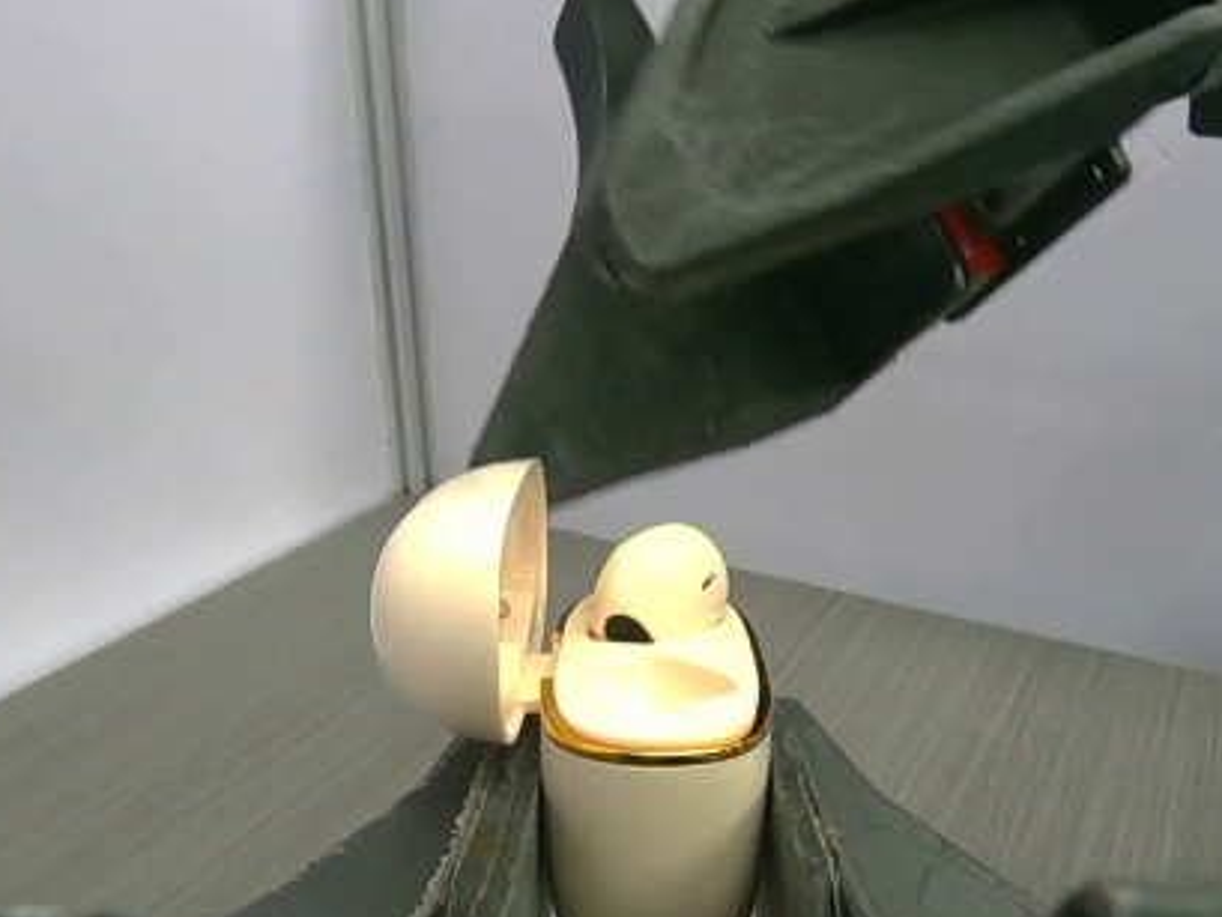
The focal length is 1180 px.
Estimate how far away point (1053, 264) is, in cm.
74.5
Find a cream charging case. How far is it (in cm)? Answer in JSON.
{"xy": [655, 733], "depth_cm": 11.0}
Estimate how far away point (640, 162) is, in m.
0.120
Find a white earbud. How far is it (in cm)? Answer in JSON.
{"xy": [661, 583], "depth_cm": 12.6}
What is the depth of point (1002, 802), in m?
0.623
